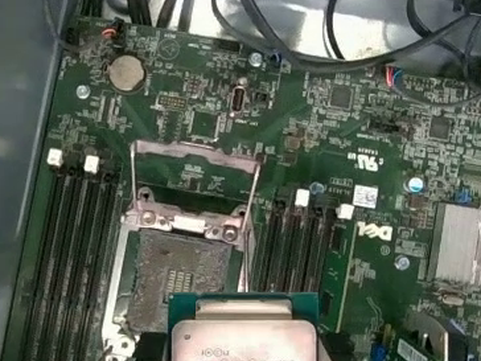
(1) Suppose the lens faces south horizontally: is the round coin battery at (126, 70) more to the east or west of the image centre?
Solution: east
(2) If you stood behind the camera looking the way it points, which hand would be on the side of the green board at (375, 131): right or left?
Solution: right
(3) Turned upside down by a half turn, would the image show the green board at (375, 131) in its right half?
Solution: no
